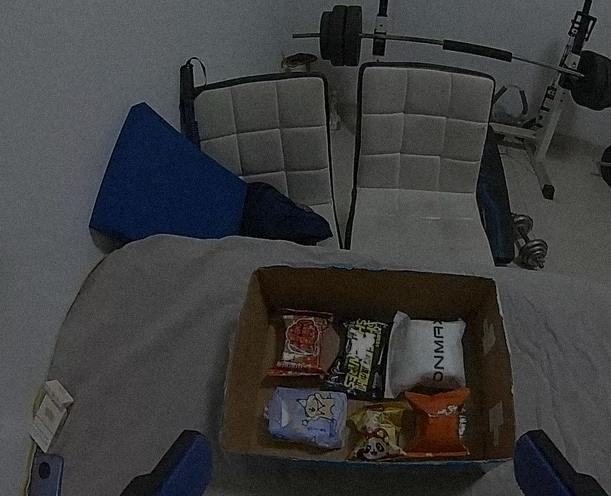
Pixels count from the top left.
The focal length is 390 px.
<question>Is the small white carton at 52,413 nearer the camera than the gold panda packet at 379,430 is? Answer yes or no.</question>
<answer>No.</answer>
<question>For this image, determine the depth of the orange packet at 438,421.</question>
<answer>41.9 cm.</answer>
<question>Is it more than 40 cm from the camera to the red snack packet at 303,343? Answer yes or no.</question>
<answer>Yes.</answer>
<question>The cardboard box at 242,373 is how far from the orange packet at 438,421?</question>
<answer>25.7 cm.</answer>
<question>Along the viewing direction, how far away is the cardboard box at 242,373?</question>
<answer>47.3 cm.</answer>
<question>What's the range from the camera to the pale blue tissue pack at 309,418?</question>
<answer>45.7 cm.</answer>
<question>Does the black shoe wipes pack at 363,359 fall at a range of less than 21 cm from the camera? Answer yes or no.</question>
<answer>No.</answer>
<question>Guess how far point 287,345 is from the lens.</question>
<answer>52.9 cm.</answer>
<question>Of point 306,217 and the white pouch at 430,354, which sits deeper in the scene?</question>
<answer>Point 306,217.</answer>
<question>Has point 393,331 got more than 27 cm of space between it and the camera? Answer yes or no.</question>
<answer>Yes.</answer>
